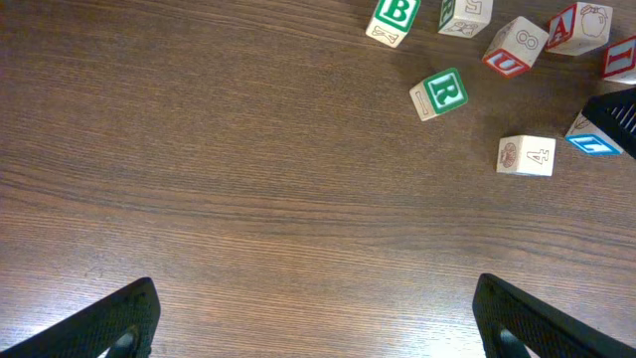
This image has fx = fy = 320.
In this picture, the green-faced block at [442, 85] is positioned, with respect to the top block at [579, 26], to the left.
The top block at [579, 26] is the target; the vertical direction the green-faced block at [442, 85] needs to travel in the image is up.
